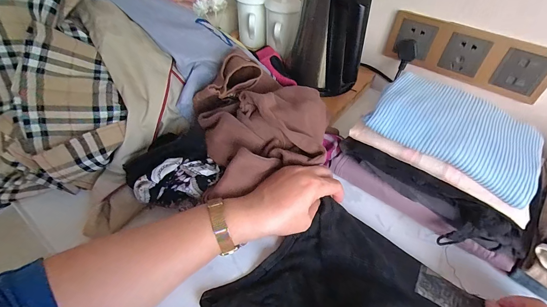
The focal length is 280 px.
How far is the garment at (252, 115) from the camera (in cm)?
37.8
